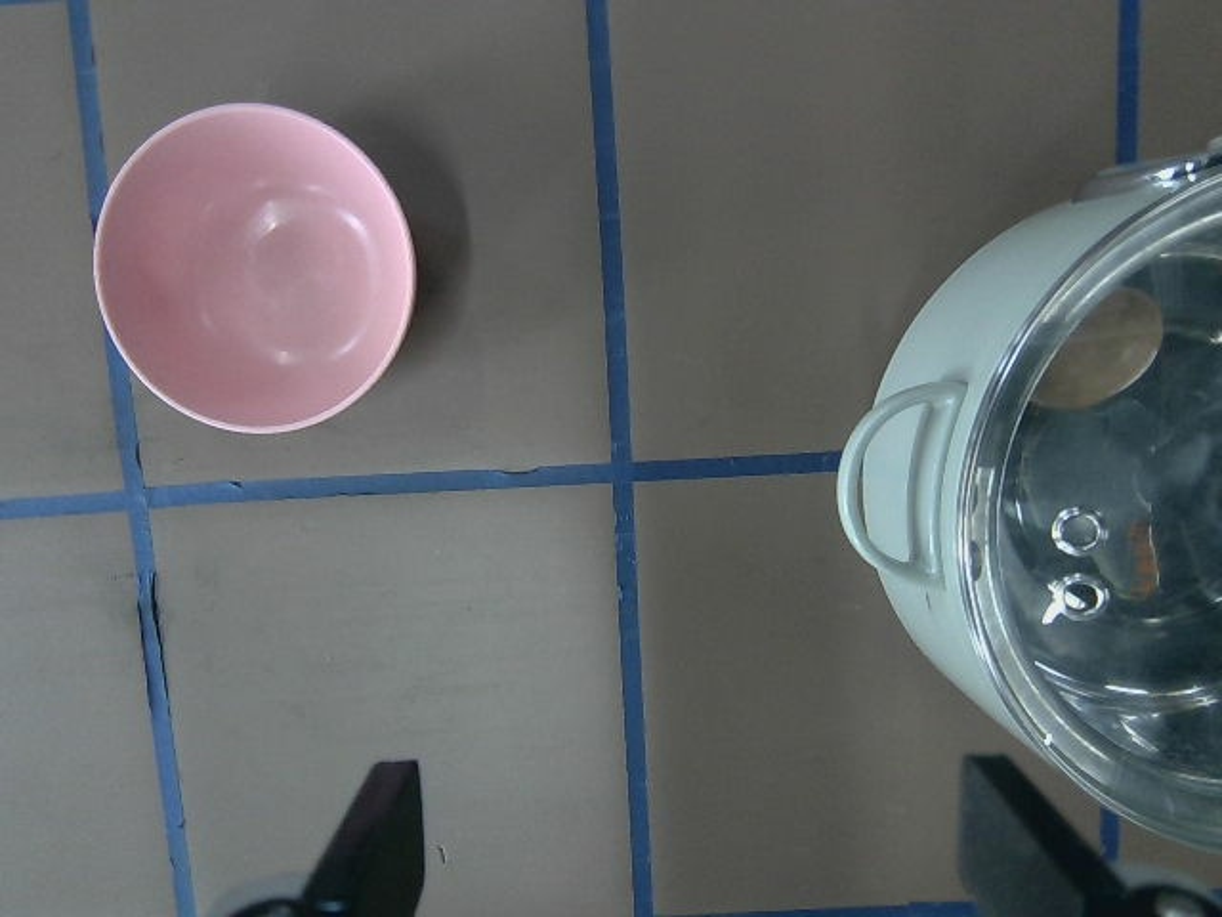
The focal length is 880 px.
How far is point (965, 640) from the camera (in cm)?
31.1
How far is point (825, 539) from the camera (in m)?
0.431
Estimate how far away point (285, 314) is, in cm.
41.6
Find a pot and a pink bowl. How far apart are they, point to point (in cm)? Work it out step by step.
Pot: pixel (1028, 488), depth ≈ 39.0 cm
Pink bowl: pixel (256, 262), depth ≈ 41.3 cm
Offset in the image plane ≈ 36.5 cm
Depth offset = 41.3 − 39.0 = 2.3 cm
Total distance = √(offset in the image plane² + depth offset²) = √(36.5² + 2.3²) = 36.6 cm
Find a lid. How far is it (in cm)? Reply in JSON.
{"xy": [1093, 482], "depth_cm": 38.7}
